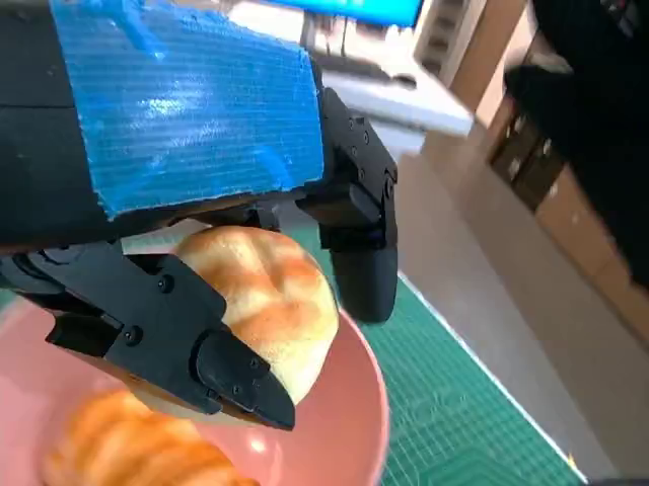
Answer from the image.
Query: Can you estimate how far the point at (348, 169) is from the point at (473, 458)?
(1) 0.28 metres
(2) 0.15 metres
Result: 1
Query: Can you estimate how far the point at (550, 235) is from the point at (502, 305)?
(1) 1.67 metres
(2) 1.07 metres
(3) 0.68 metres
Result: 2
Query: Can you estimate how far the point at (562, 223) is from the point at (415, 73)?
(1) 1.71 metres
(2) 3.50 metres
Result: 1
Query: What's the camera depth reading for the point at (415, 73)?
(1) 0.85 metres
(2) 1.42 metres
Result: 2
Query: Looking at this photo, is the point at (550, 235) or the point at (635, 330) farther from where the picture was taken?
(1) the point at (550, 235)
(2) the point at (635, 330)
Result: 1
Query: The point at (502, 305) is how far from the camera?
(1) 1.29 metres
(2) 1.87 metres
Result: 2
Query: Along the viewing direction, how far away is the point at (348, 169)?
(1) 0.34 metres
(2) 0.12 metres
(3) 0.21 metres
(4) 0.56 metres
Result: 2
Query: Looking from the camera, how much further away is the point at (562, 223) than the point at (473, 458)?
(1) 4.04 metres
(2) 1.23 metres
(3) 7.34 metres
(4) 2.23 metres
Result: 4
